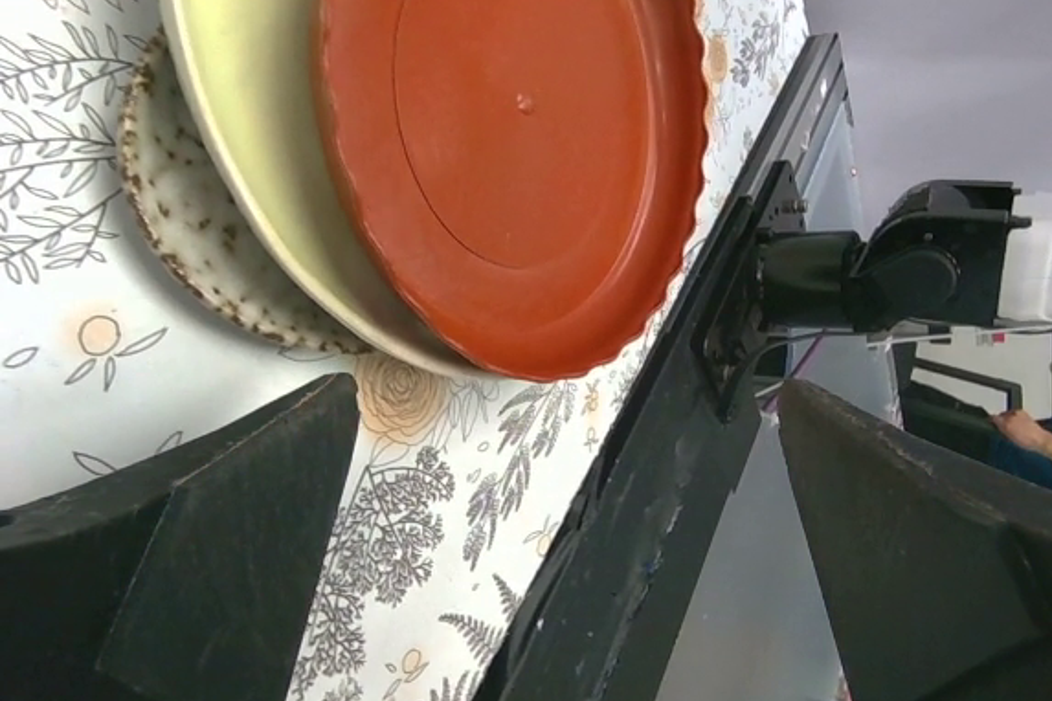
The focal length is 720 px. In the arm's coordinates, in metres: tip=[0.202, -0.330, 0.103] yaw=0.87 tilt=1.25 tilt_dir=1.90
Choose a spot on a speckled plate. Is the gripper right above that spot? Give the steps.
Speckled plate: at (193, 224)
Spot straight below the gripper: (304, 383)
Error right in the image ~ -0.037 m
Error up in the image ~ 0.037 m
Image right, in the arm's axes = (cos(yaw), sin(yaw)) = (cos(0.87), sin(0.87)) = (0.645, 0.764)
Image up, in the arm's axes = (-sin(yaw), cos(yaw)) = (-0.764, 0.645)
Move = error right * image right + error up * image up = -0.037 * (0.645, 0.764) + 0.037 * (-0.764, 0.645) = (-0.052, -0.004) m
Target = tip + move = (0.202, -0.330) + (-0.052, -0.004) = (0.150, -0.334) m
Length of the move = sqrt((-0.052)**2 + (-0.004)**2) = 0.052 m
Lined up (within 0.02 m)? 0.052 >= 0.02, so no
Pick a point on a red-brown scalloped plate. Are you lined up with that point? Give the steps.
Red-brown scalloped plate: at (511, 87)
Spot straight below the gripper: (304, 383)
Error right in the image ~ 0.046 m
Error up in the image ~ 0.091 m
Image right, in the arm's axes = (cos(yaw), sin(yaw)) = (cos(0.87), sin(0.87)) = (0.645, 0.764)
Image up, in the arm's axes = (-sin(yaw), cos(yaw)) = (-0.764, 0.645)
Move = error right * image right + error up * image up = 0.046 * (0.645, 0.764) + 0.091 * (-0.764, 0.645) = (-0.040, 0.094) m
Target = tip + move = (0.202, -0.330) + (-0.040, 0.094) = (0.162, -0.236) m
Length of the move = sqrt((-0.040)**2 + 0.094**2) = 0.102 m
Lined up (within 0.02 m)? 0.102 >= 0.02, so no
